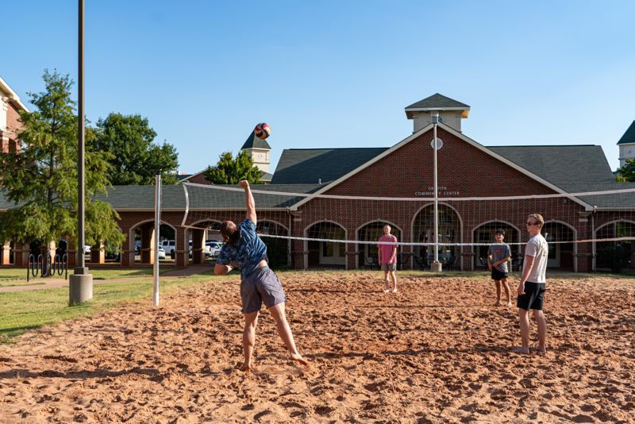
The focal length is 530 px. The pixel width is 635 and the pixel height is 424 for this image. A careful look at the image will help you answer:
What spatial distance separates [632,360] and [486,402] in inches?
108

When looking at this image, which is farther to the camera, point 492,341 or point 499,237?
point 499,237

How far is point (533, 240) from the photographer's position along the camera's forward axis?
678 cm

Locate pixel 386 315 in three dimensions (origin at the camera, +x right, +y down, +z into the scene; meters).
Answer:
(1.21, 1.83, 9.42)

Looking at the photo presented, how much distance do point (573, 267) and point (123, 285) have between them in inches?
729

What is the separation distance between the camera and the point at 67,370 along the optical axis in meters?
6.04

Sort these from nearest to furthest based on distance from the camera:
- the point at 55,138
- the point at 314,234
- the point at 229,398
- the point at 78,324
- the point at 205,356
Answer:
the point at 229,398
the point at 205,356
the point at 78,324
the point at 55,138
the point at 314,234

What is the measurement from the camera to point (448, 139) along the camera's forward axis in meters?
23.5

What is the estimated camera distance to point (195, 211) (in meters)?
26.4

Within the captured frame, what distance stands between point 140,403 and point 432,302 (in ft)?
24.0

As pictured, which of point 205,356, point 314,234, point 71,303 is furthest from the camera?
point 314,234

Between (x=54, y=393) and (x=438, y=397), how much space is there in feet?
12.1

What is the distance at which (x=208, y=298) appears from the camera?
11.6 metres

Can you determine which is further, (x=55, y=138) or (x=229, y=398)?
(x=55, y=138)

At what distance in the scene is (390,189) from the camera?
2392 centimetres

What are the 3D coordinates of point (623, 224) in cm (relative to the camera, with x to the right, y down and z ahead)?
(1334, 54, 2323)

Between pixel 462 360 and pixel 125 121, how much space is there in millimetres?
51874

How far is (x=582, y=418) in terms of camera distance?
4527 millimetres

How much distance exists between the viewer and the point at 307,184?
29656 mm

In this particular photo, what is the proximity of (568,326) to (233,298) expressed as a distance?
6.69 meters

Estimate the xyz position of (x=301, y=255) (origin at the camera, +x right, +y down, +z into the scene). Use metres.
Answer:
(-0.73, 1.94, 23.94)

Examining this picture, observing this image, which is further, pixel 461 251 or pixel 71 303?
pixel 461 251

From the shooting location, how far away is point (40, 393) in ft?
16.9
